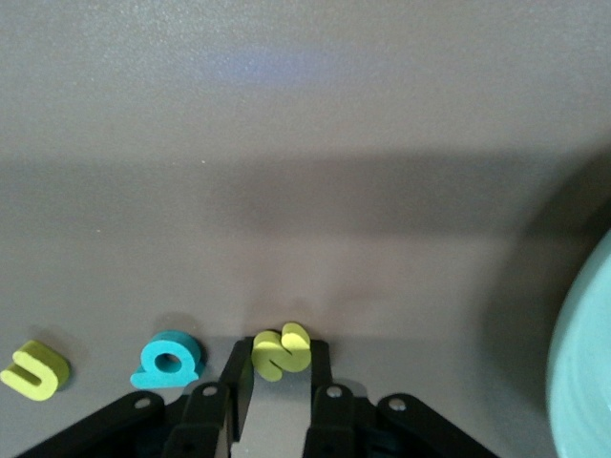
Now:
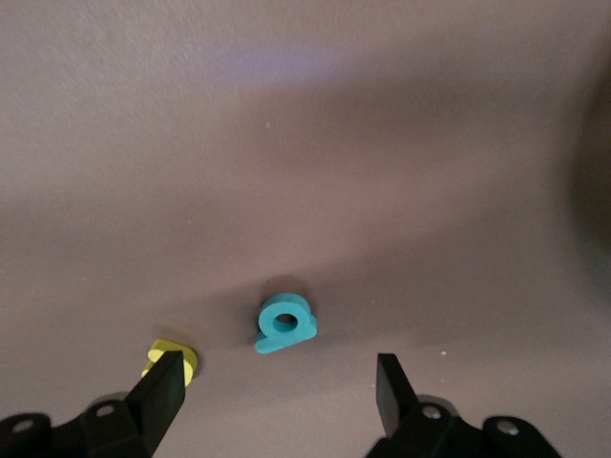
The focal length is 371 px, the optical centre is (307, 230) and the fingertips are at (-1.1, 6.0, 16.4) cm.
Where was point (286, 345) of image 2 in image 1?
[163, 386]
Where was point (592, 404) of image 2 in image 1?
out of view
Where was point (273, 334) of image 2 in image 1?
[153, 371]
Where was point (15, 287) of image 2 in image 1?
out of view
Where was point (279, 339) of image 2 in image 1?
[157, 377]
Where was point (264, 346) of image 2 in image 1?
[140, 381]
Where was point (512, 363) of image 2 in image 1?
out of view
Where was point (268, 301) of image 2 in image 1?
[158, 335]
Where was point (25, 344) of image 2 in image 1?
out of view
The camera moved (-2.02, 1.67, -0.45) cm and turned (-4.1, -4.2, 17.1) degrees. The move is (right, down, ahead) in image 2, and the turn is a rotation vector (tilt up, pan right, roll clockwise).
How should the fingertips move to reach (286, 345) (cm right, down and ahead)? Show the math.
Same point in image 1: (163, 386)
Lens distortion: small
With the camera's turn undone = (163, 386) rotated by (4.1, 4.2, -17.1) degrees = (242, 383)
Parallax in x = 242 − 286 = -44 px
Pixels from centre = 242 − 307 = -65 px
Depth = (focal length × move right − pixels from centre × move ahead) / parallax = (371 × (-2.02) − (-65) × (-0.45)) / (-44) = (-749.42 − 29.25) / (-44) = -778.67 / (-44) = 17.7 cm
Right of the camera = (x − centre x) × depth / focal length = (286 − 307) × 17.7 / 371 = -1.0 cm
Down from the camera = (y − centre y) × depth / focal length = (345 − 230) × 17.7 / 371 = 5.5 cm
Offset = (right, down, depth) − fingertips = (-1.0, 5.5, 17.7) − (-1.1, 6.0, 16.4) = (0.1, -0.5, 1.3) cm
Between the fingers? maybe
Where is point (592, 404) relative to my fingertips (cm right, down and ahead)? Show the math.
Same point in image 1: out of view, so can't triangulate
Estimated depth ≈ 19.4 cm
Right of the camera ≈ 15.1 cm
Down from the camera ≈ 9.2 cm
Offset = (right, down, depth) − fingertips = (15.1, 9.2, 19.4) − (-1.1, 6.0, 16.4) = (16.2, 3.2, 3.0) cm
Between the fingers? no
